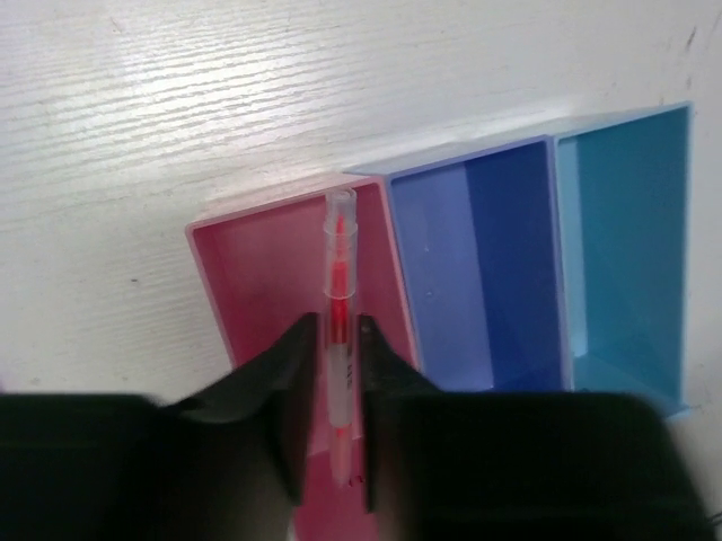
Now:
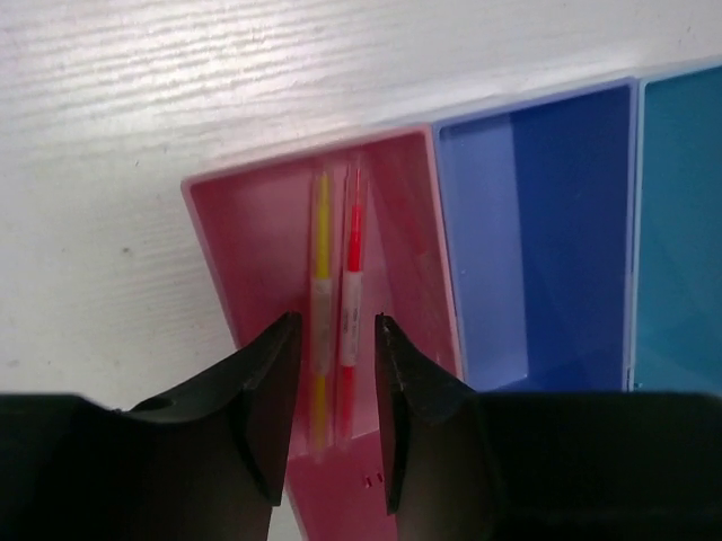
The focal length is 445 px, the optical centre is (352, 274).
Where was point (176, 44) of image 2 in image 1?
[178, 109]
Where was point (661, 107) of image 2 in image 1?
[592, 150]
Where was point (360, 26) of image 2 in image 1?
[332, 90]
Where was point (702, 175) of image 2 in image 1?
[627, 208]
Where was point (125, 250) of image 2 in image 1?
[134, 281]
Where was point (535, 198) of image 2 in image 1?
[487, 230]
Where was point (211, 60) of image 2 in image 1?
[207, 121]
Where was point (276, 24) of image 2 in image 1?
[262, 90]
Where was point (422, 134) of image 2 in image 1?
[377, 185]
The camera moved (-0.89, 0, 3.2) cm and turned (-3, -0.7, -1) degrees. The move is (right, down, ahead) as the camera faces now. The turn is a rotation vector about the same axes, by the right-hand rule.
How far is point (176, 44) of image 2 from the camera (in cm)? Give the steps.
In image 1: (178, 109)
Lens distortion: small
Corrected for the turn = (178, 109) rotated by (3, 0.7, 1) degrees = (184, 80)
Parallax in y = 80 − 44 = 36 px
Pixels from centre = 80 − 274 = -194 px
Depth = (focal length × move down − pixels from centre × move ahead) ÷ parallax = (445 × 0 − (-194) × 3.2) ÷ 36 = (0 − (-620.8)) ÷ 36 = 620.8 ÷ 36 = 17.2 cm
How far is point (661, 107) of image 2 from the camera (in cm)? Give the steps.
In image 1: (592, 150)
Lens distortion: small
Corrected for the turn = (592, 150) rotated by (3, 0.7, 1) degrees = (605, 128)
Parallax in x = 605 − 661 = -56 px
Pixels from centre = 605 − 352 = 253 px
Depth = (focal length × move right − pixels from centre × move ahead) ÷ parallax = (445 × (-0.89) − 253 × 3.2) ÷ (-56) = (-396.05 − 809.6) ÷ (-56) = -1205.65 ÷ (-56) = 21.5 cm
